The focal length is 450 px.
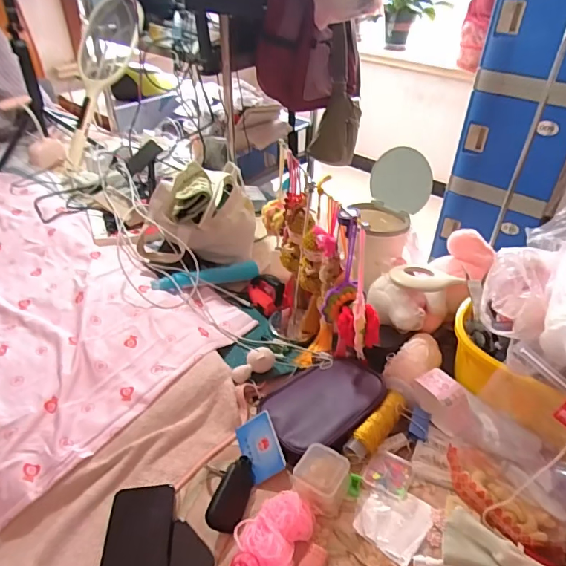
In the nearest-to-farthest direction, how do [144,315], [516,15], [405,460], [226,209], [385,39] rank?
[405,460] → [144,315] → [226,209] → [516,15] → [385,39]

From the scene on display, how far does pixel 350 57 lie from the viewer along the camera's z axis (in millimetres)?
1341

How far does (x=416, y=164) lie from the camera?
2.694 ft

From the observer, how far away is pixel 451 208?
1739 millimetres

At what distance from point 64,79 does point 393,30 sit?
5.665 ft

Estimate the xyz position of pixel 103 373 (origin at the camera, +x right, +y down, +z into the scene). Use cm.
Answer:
(-27.7, 13.9, 69.9)

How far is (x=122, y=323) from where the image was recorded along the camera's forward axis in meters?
0.78

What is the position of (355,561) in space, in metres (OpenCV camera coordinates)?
(0.083, 0.317, 0.517)

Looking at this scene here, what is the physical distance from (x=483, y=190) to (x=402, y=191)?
2.843 ft

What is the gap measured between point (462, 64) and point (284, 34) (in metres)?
1.42

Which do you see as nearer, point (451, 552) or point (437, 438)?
point (451, 552)

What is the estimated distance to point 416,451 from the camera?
2.009 ft

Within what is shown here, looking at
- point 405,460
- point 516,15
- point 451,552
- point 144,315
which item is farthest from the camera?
point 516,15

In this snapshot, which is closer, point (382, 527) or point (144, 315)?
point (382, 527)

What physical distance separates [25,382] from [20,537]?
228 millimetres

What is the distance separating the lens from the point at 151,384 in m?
0.69

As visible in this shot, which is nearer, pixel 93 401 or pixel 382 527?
pixel 382 527

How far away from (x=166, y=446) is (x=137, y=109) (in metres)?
1.51

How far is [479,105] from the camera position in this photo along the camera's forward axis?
149.1cm

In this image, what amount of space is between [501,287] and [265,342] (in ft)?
1.25

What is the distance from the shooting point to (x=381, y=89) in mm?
2418

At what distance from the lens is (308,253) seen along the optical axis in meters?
0.70

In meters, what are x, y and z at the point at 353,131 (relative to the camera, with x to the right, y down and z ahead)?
(0.212, -0.459, 1.368)
